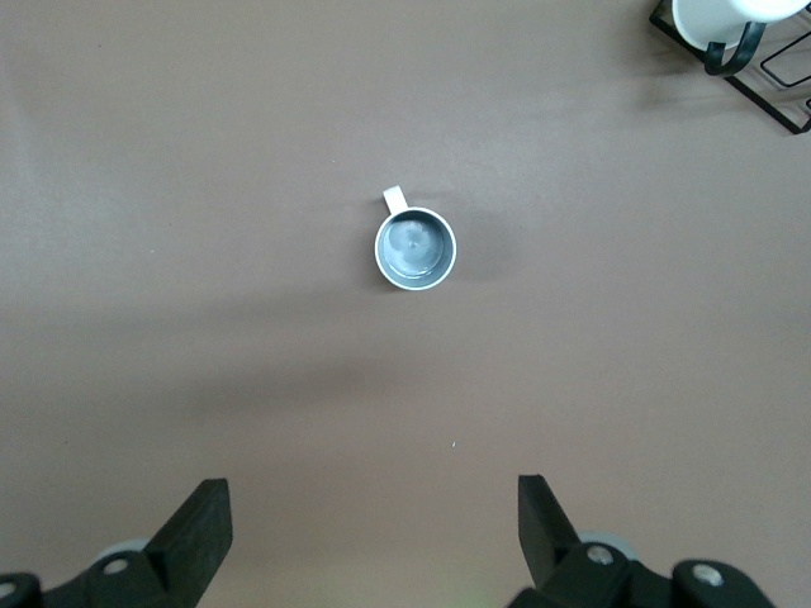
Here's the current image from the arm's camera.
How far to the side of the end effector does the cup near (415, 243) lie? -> right 22 mm
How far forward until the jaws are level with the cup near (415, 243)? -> ~429 mm
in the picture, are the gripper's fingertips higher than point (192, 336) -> no
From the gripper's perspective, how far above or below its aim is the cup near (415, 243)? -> up 84 mm
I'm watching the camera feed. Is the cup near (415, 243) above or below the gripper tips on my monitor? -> above
